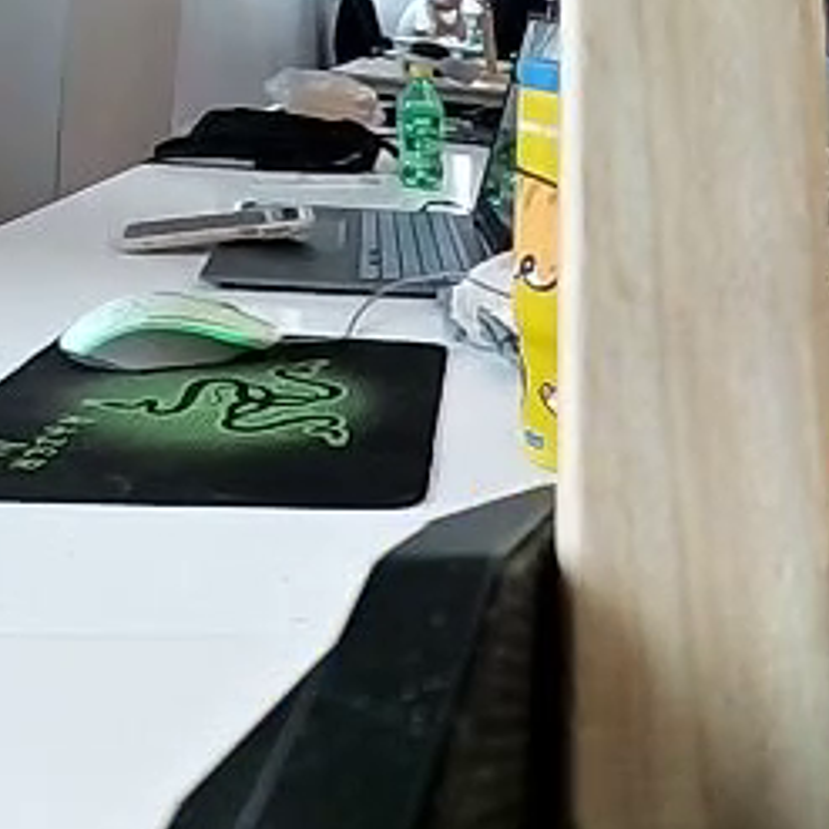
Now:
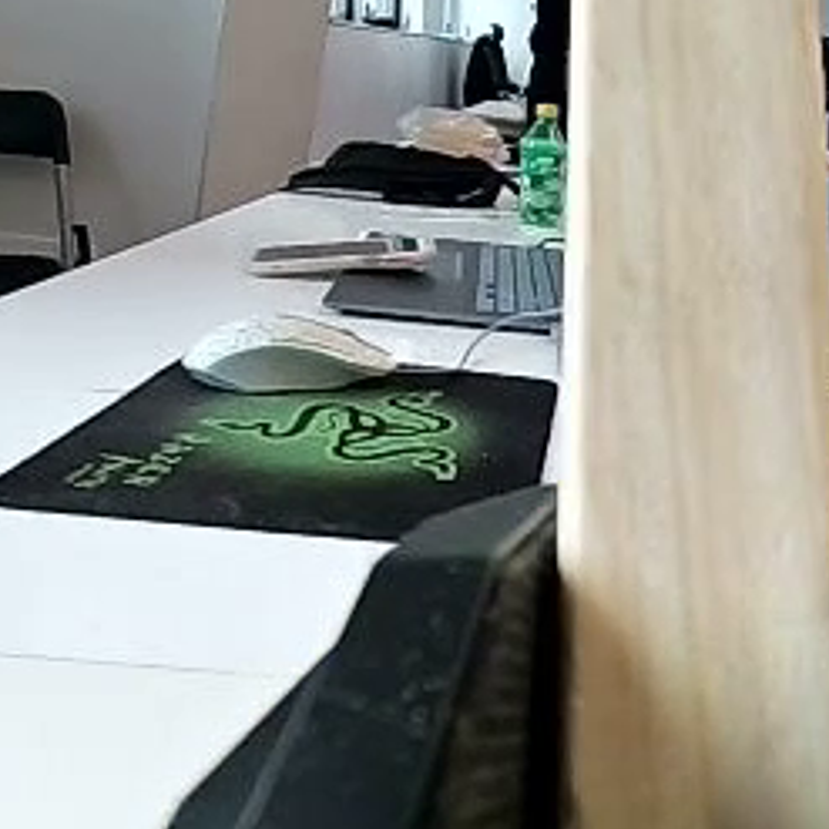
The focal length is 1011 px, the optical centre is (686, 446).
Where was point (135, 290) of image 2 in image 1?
[1, 274]
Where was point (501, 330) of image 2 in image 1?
[387, 296]
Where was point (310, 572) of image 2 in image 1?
[210, 542]
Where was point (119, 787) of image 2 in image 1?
[34, 746]
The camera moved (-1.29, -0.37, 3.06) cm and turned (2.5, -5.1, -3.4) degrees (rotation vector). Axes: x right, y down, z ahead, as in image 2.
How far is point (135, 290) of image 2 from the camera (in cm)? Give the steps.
Same point in image 1: (1, 274)
Lens distortion: small
Without the rotation = (1, 274) rotated by (-2.5, 5.1, 3.4) degrees = (138, 292)
Shift in x = 138 - 135 = 3 px, too small to triangulate
Estimated depth ~ 83.0 cm
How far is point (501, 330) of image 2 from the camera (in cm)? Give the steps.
Same point in image 1: (387, 296)
Lens distortion: small
Without the rotation = (387, 296) rotated by (-2.5, 5.1, 3.4) degrees = (492, 329)
Shift in x = 492 - 501 = -9 px, too small to triangulate
Estimated depth ~ 83.6 cm
